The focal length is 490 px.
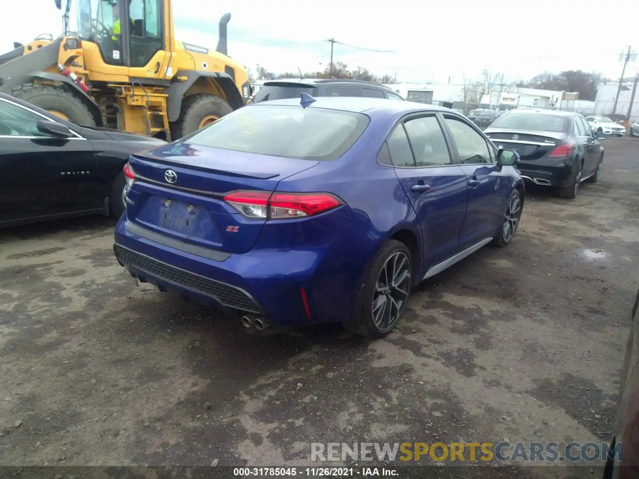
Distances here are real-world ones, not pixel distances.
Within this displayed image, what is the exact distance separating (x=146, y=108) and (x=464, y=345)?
7.92m

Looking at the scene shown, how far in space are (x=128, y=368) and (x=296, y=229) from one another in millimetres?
1373

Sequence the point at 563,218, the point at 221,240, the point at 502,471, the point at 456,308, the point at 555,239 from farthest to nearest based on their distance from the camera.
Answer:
the point at 563,218 > the point at 555,239 > the point at 456,308 > the point at 221,240 > the point at 502,471

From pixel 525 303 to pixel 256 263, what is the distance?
2633 mm

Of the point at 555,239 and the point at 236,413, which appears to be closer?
the point at 236,413

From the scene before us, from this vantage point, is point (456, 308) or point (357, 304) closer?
point (357, 304)

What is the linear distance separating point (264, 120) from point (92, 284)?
203 centimetres

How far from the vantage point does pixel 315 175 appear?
2.84m

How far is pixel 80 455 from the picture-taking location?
2.33 m

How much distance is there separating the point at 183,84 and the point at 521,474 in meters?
9.07

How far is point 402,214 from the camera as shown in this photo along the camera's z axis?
10.9ft

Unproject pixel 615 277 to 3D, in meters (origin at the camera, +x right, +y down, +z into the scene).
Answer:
(2.97, 0.39, 4.95)

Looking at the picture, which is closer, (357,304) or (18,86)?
(357,304)

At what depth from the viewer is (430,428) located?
261 centimetres

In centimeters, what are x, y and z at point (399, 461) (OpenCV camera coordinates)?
(39, 108, 239)

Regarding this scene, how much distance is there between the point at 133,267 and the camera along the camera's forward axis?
3.26m

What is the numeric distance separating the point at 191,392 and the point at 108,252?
2.61 metres

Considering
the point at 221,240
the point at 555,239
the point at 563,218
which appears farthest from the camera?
the point at 563,218

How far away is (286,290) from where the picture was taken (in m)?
2.74

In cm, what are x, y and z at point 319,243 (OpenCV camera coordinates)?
(0, 2, 278)

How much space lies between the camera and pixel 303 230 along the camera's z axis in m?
2.71

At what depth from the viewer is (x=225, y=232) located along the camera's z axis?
9.09 ft

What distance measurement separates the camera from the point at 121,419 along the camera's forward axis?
2578 mm
